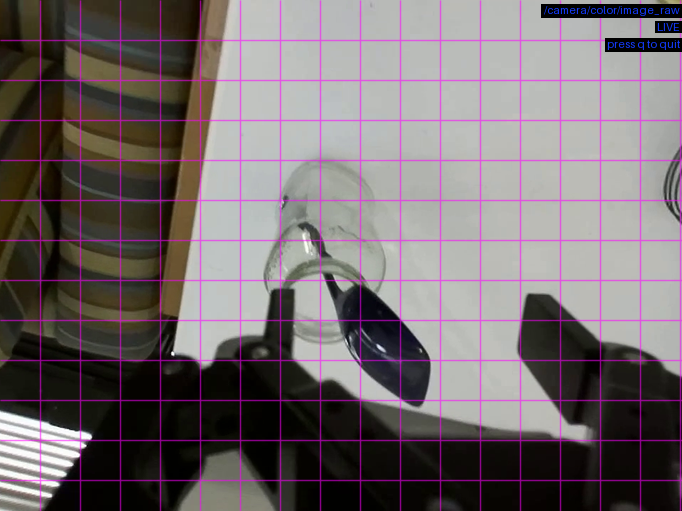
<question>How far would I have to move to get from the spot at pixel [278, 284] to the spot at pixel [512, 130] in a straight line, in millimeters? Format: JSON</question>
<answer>{"estimate_mm": 255}</answer>
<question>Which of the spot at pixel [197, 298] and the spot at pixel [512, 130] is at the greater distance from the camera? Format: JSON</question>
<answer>{"estimate": "spot at pixel [197, 298]"}</answer>
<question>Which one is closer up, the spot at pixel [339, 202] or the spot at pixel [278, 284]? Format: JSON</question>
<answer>{"estimate": "spot at pixel [278, 284]"}</answer>
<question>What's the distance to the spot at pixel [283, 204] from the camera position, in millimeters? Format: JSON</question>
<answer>{"estimate_mm": 477}</answer>
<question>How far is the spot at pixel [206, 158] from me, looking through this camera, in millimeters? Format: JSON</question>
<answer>{"estimate_mm": 469}</answer>
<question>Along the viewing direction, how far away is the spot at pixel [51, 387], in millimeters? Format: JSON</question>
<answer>{"estimate_mm": 876}</answer>
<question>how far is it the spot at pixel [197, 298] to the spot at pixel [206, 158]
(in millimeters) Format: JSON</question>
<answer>{"estimate_mm": 159}</answer>
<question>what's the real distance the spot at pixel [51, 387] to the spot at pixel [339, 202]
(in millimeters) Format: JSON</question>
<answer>{"estimate_mm": 727}</answer>
